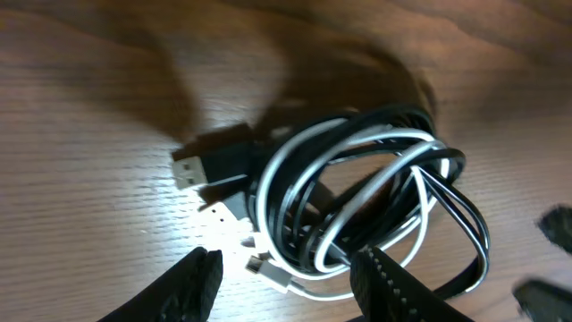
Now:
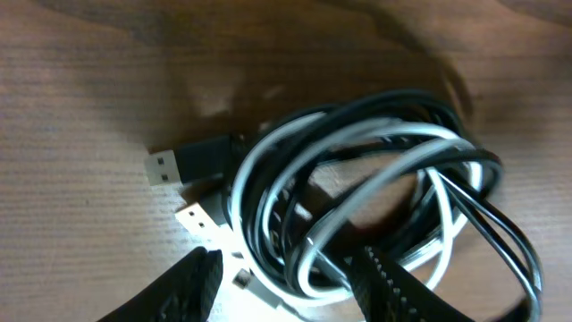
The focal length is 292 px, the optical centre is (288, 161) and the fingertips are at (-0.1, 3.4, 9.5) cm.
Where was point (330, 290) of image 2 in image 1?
[335, 266]
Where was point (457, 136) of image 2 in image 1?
[433, 137]
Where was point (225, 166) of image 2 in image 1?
[246, 169]
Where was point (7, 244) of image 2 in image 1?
[29, 251]
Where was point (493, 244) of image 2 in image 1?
[459, 221]
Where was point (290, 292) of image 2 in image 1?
[302, 272]
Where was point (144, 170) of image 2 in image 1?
[169, 174]
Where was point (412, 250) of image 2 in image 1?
[395, 229]
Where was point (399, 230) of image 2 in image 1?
[384, 213]
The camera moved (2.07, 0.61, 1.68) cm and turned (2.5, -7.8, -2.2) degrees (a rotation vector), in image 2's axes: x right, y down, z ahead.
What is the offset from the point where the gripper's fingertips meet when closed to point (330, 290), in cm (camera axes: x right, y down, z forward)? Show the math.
In image 1: (335, 266)
Lens distortion: small
With the camera's turn undone = (335, 266) rotated by (-2.5, 7.8, 2.2) degrees = (374, 287)
Shift in x = 374 − 330 = 44 px
Pixels from centre = 374 − 288 = 86 px
Depth = (focal length × move right − pixels from centre × move ahead) / shift = (292 × 2.07 − 86 × 1.68) / 44 = (604.44 − 144.48) / 44 = 459.96 / 44 = 10.5 cm
Right of the camera = (x − centre x) × depth / focal length = (330 − 288) × 10.5 / 292 = 1.5 cm
Down from the camera = (y − centre y) × depth / focal length = (290 − 161) × 10.5 / 292 = 4.6 cm
From the fingertips = (right, down, depth) − fingertips = (1.5, 4.6, 10.5) − (-0.1, 3.4, 9.5) = (1.6, 1.2, 1.0) cm
Between the fingers? maybe
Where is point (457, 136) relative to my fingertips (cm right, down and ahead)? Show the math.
In image 1: (433, 137)
Lens distortion: small
With the camera's turn undone = (433, 137) rotated by (-2.5, 7.8, 2.2) degrees = (487, 155)
Shift in x = 487 − 457 = 30 px
Pixels from centre = 487 − 288 = 199 px
Depth = (focal length × move right − pixels from centre × move ahead) / shift = (292 × 2.07 − 199 × 1.68) / 30 = (604.44 − 334.32) / 30 = 270.12 / 30 = 9.0 cm
Right of the camera = (x − centre x) × depth / focal length = (457 − 288) × 9.0 / 292 = 5.2 cm
Down from the camera = (y − centre y) × depth / focal length = (136 − 161) × 9.0 / 292 = -0.8 cm
From the fingertips = (right, down, depth) − fingertips = (5.2, -0.8, 9.0) − (-0.1, 3.4, 9.5) = (5.3, -4.2, -0.5) cm
Between the fingers? no
